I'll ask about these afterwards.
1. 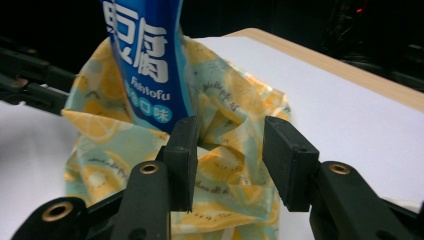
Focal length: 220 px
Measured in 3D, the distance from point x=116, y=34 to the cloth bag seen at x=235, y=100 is 103 millimeters.
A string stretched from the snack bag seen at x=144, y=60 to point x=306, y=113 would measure 239 millimeters.
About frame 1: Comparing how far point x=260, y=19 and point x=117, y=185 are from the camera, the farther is point x=260, y=19.
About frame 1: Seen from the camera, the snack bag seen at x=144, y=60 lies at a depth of 138 millimeters.
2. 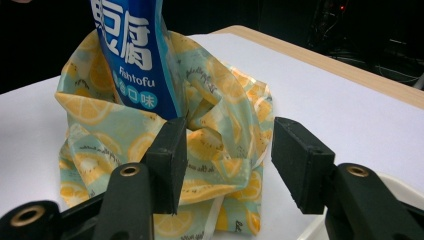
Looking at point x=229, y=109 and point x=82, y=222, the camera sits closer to point x=82, y=222.
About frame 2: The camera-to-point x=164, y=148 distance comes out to 72 millimeters.
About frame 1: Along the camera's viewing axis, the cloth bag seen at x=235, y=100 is 158 millimeters out.
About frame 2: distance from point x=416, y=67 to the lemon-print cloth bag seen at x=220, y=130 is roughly 2025 millimeters
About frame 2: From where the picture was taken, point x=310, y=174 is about 71 millimeters away.
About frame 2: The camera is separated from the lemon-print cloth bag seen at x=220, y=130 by 150 millimeters.
